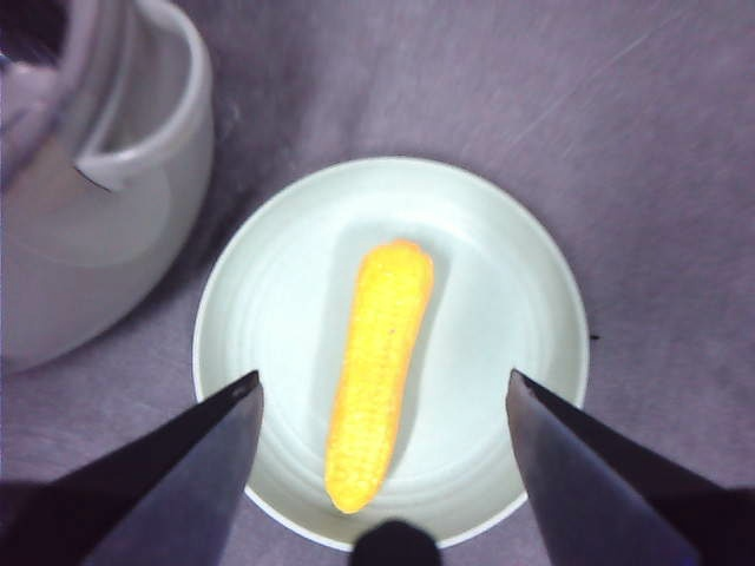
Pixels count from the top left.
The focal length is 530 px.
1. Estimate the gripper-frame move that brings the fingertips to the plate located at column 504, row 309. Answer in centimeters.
right by 6.5 cm, down by 4.8 cm and forward by 15.3 cm
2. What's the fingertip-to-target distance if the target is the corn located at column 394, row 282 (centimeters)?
13.1 cm
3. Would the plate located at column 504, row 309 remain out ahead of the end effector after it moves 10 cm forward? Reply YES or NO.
YES
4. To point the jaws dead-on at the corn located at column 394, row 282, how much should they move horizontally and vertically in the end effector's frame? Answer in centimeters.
right by 0.4 cm and down by 2.3 cm
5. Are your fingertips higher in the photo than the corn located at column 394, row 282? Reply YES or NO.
NO
